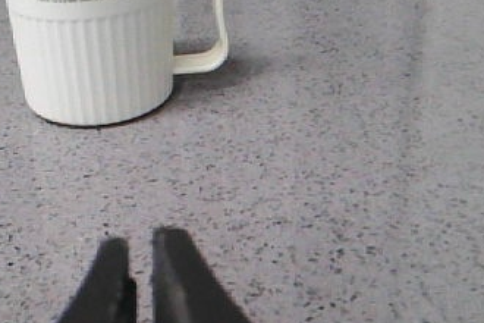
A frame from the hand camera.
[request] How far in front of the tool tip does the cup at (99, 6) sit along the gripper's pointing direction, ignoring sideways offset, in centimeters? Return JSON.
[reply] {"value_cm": 19.1}
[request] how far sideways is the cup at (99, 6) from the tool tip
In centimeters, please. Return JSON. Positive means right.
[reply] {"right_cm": -1.8}
